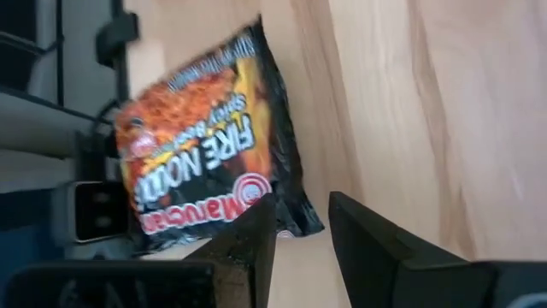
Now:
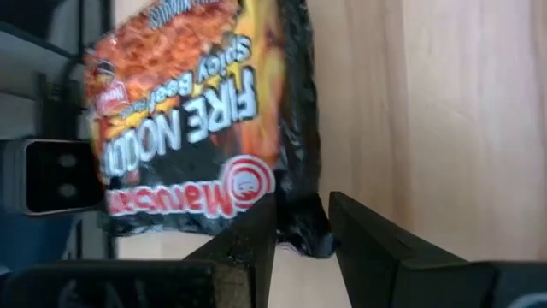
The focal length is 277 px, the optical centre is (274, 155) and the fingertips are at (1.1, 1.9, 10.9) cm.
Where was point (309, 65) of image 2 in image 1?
[286, 110]
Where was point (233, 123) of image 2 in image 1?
[239, 152]
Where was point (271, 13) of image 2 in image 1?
[257, 78]
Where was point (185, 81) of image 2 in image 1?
[201, 127]
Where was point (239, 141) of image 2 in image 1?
[244, 164]
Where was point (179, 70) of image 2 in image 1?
[195, 120]
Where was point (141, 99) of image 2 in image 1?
[168, 142]
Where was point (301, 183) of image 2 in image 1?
[289, 188]
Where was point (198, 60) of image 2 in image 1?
[209, 112]
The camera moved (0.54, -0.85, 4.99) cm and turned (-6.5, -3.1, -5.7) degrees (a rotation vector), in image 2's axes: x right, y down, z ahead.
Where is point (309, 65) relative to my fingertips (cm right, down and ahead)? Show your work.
Match in image 1: (286, 110)
Lens distortion: small
Without the rotation = (286, 110) rotated by (6.5, 3.1, 5.7) degrees = (308, 79)
Shift in y = 79 - 65 = 14 px
Pixels from centre = 79 - 155 = -76 px
Depth = (focal length × move down - pixels from centre × move ahead) / shift = (277 × (-0.85) - (-76) × 4.99) / 14 = (-235.45 - (-379.24)) / 14 = 143.79 / 14 = 10.3 cm
Right of the camera = (x - centre x) × depth / focal length = (309 - 274) × 10.3 / 277 = 1.3 cm
Down from the camera = (y - centre y) × depth / focal length = (65 - 155) × 10.3 / 277 = -3.3 cm
From the fingertips = (right, down, depth) - fingertips = (1.3, -3.3, 10.3) - (1.1, 1.9, 10.9) = (0.2, -5.2, -0.6) cm
Between the fingers? no
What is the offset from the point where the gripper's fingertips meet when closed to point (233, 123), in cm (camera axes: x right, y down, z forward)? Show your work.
Match in image 1: (239, 152)
Lens distortion: small
Without the rotation = (239, 152) rotated by (6.5, 3.1, 5.7) degrees = (256, 118)
Shift in x = 256 - 233 = 23 px
Pixels from centre = 256 - 274 = -18 px
Depth = (focal length × move right - pixels from centre × move ahead) / shift = (277 × 0.54 - (-18) × 4.99) / 23 = (149.58 - (-89.82)) / 23 = 239.4 / 23 = 10.4 cm
Right of the camera = (x - centre x) × depth / focal length = (233 - 274) × 10.4 / 277 = -1.5 cm
Down from the camera = (y - centre y) × depth / focal length = (123 - 155) × 10.4 / 277 = -1.2 cm
From the fingertips = (right, down, depth) - fingertips = (-1.5, -1.2, 10.4) - (1.1, 1.9, 10.9) = (-2.6, -3.1, -0.5) cm
Between the fingers? no
